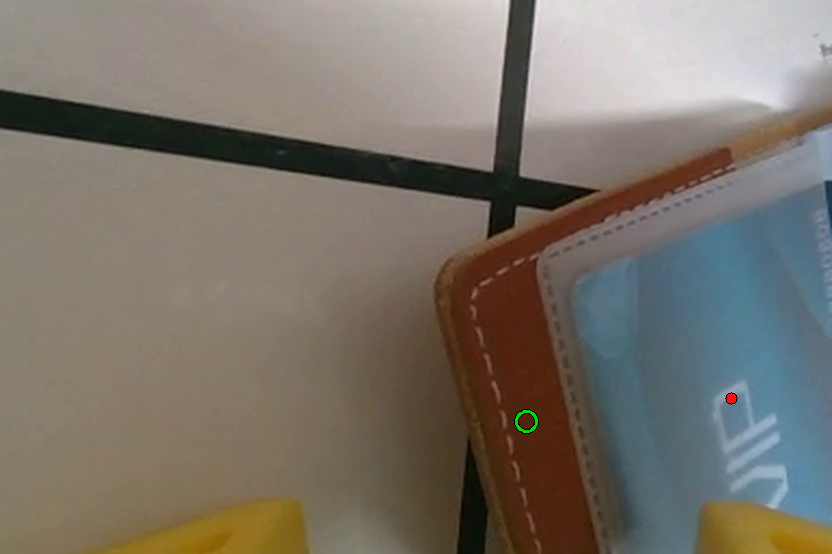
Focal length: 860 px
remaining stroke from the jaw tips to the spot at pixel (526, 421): 0.8cm.
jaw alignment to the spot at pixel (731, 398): 3.0cm to the right and 0.3cm up.
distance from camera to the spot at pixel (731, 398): 11.2cm.
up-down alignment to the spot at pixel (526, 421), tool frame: 1.0cm up.
